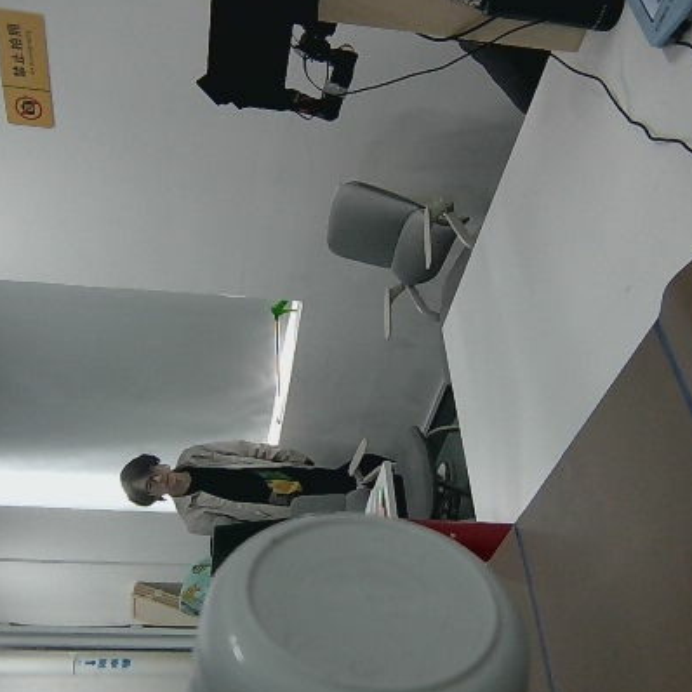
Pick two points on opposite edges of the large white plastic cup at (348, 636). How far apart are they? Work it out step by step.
Actual span ≈ 5.7 cm
Edges: (199, 636), (524, 636)
Apparent span = 524 - 199 = 325 px
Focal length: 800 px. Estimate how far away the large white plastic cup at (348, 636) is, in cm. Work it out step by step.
Distance = focal length * actual span / apparent span = 800 * 5.7 / 325 = 14.0 cm
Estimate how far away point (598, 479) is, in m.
0.84
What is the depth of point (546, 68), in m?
1.30
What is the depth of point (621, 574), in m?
0.79
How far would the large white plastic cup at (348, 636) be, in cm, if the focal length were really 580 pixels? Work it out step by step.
Distance = focal length * actual span / apparent span = 580 * 5.7 / 325 = 10.2 cm
